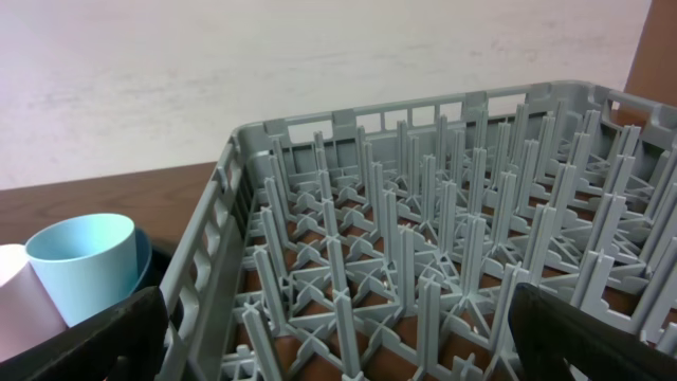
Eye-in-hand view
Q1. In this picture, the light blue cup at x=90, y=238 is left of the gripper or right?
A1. left

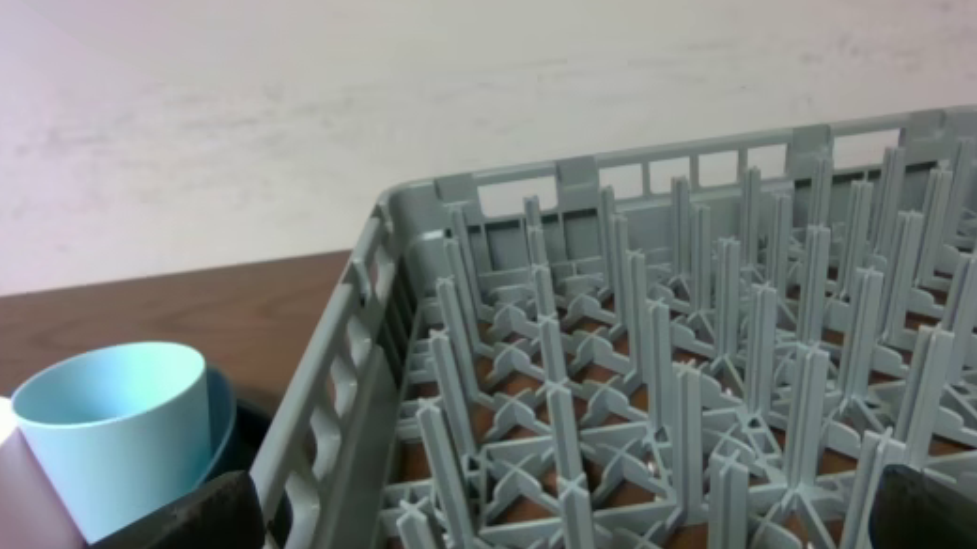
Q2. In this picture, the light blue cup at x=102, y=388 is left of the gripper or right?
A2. left

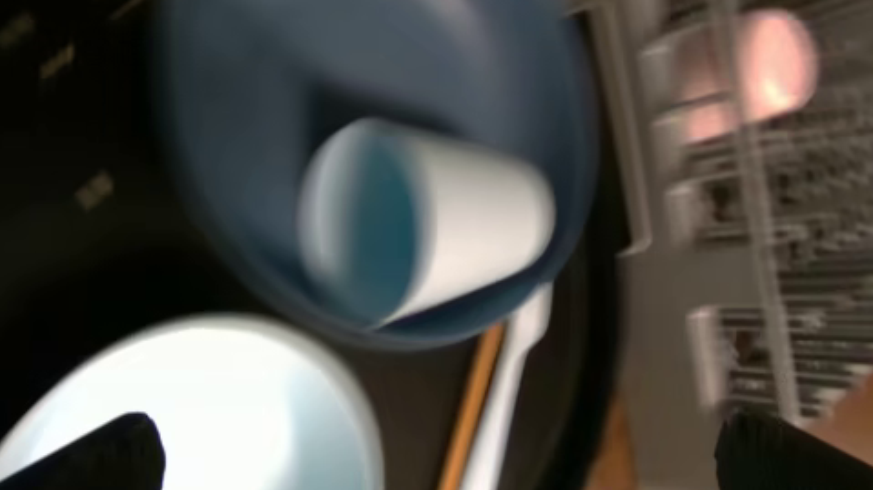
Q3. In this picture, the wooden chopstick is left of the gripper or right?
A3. right

